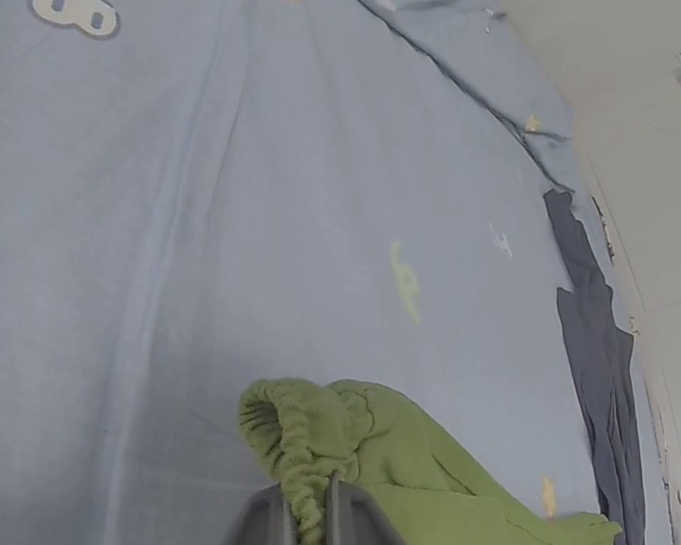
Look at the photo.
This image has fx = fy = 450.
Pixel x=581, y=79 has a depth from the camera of 50.4 in.
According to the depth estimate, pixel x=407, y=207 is 12.3 in from the camera.
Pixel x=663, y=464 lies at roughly 30.9 in from the camera.
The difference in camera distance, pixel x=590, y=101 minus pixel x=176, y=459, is 43.0 in.
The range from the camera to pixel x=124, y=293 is 5.5 in.
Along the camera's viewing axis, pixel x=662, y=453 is 31.3 in out.
